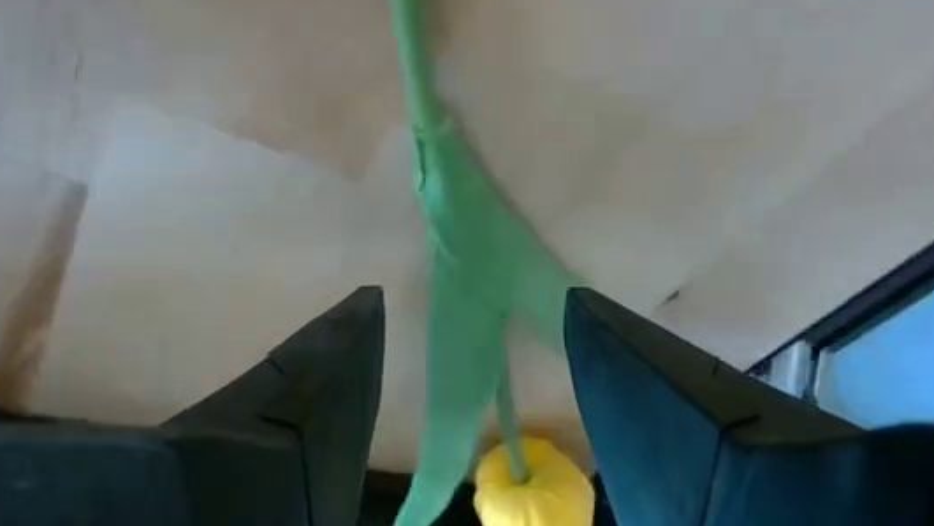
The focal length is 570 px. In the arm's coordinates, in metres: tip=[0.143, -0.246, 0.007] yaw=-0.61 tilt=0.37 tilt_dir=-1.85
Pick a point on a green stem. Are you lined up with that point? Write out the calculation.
Green stem: at (461, 292)
Spot straight below the gripper: (463, 244)
Error right in the picture ≈ 0.000 m
Error up in the picture ≈ -0.016 m
Picture right, in the arm's axes = (cos(yaw), sin(yaw)) = (cos(-0.61), sin(-0.61)) = (0.820, -0.573)
Picture up, in the arm's axes = (-sin(yaw), cos(yaw)) = (0.573, 0.820)
Move = error right × picture right + error up × picture up = 0.000 × (0.820, -0.573) + (-0.016) × (0.573, 0.820) = (-0.009, -0.013) m
Target = tip + move = (0.143, -0.246) + (-0.009, -0.013) = (0.134, -0.259) m
Distance to move = √((-0.009)² + (-0.013)²) = 0.016 m
Lined up (within 0.02 m)? 0.016 < 0.02, so yes
